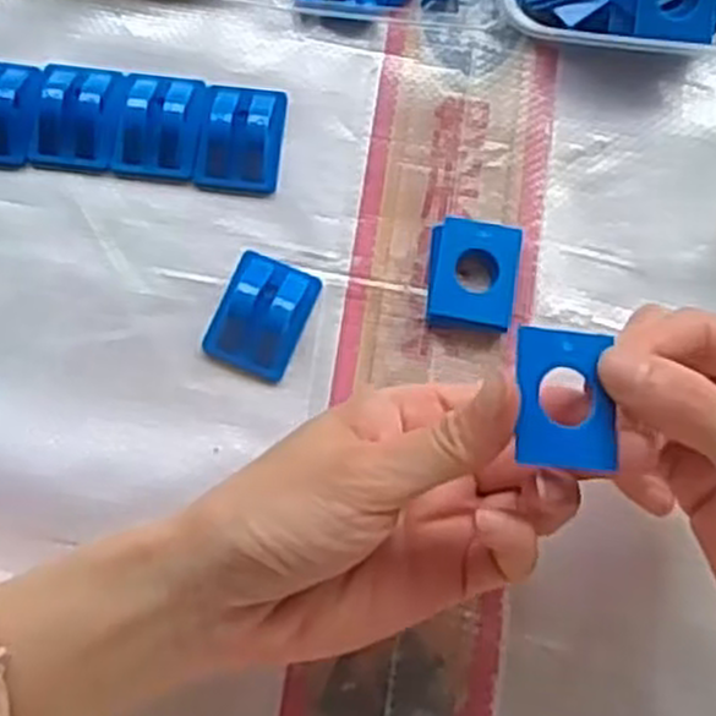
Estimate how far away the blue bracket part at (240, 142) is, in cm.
39.9
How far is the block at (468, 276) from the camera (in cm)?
38.6
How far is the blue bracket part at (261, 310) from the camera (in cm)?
38.0
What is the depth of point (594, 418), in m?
0.289
